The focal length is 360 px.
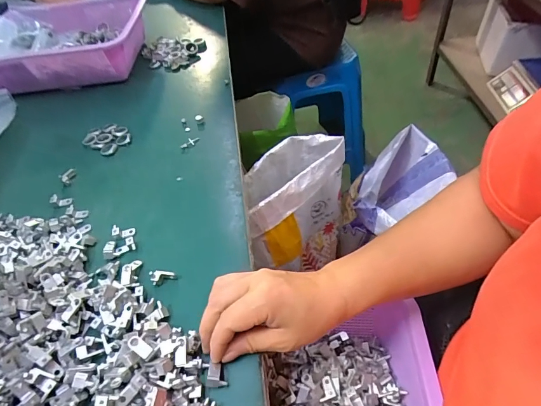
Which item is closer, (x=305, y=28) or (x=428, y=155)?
(x=428, y=155)

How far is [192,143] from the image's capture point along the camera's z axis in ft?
1.654

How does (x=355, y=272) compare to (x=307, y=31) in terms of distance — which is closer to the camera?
(x=355, y=272)

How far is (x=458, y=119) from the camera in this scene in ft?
4.688

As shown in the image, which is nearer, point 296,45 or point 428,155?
point 428,155

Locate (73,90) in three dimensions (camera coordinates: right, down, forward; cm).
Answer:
(-35.3, -20.2, 63.8)

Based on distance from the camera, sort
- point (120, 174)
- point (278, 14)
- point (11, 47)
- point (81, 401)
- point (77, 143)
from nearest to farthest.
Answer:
point (81, 401) → point (120, 174) → point (77, 143) → point (11, 47) → point (278, 14)

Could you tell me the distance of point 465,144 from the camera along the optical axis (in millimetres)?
1414

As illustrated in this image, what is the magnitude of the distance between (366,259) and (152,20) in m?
0.732

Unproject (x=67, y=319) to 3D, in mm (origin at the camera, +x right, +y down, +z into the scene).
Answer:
(-186, 107, 327)

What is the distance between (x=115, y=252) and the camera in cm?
39.0

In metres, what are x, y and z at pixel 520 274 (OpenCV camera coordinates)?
(0.150, 0.043, 0.213)

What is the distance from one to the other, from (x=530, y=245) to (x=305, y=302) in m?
0.157

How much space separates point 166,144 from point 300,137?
0.693 feet

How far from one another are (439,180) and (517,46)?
813 millimetres

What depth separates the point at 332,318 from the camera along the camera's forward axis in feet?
0.975

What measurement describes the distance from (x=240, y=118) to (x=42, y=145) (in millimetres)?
350

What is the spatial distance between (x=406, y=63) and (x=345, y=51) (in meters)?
0.634

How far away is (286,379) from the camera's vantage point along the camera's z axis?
0.393 meters

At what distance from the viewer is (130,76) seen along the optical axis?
62.7cm

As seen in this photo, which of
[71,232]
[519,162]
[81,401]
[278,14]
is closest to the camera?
[519,162]

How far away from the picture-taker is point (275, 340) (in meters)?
0.289

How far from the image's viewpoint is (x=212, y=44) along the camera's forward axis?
67.5 cm
